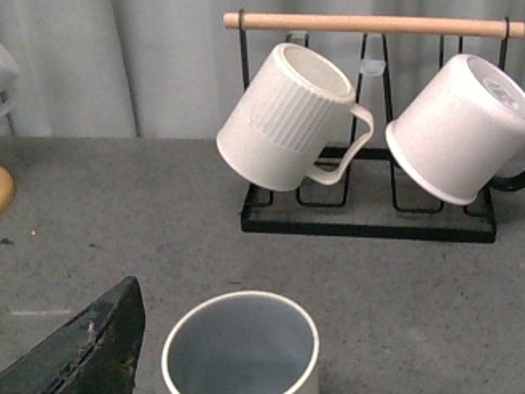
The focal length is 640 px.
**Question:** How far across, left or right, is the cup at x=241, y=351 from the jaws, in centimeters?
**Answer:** left 7.0

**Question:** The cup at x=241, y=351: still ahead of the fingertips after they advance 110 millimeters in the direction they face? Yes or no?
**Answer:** Yes.

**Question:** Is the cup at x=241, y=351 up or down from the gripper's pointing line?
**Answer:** down

